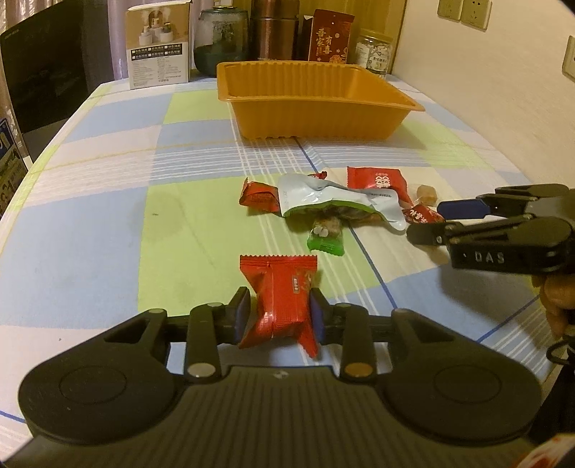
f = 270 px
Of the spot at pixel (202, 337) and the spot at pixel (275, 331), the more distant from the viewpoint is the spot at pixel (275, 331).
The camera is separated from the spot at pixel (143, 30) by 36.7 centimetres.
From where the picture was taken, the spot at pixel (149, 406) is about 4.3 centimetres away.
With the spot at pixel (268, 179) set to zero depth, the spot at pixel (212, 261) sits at -7.7 centimetres.
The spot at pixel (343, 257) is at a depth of 20.6 centimetres.
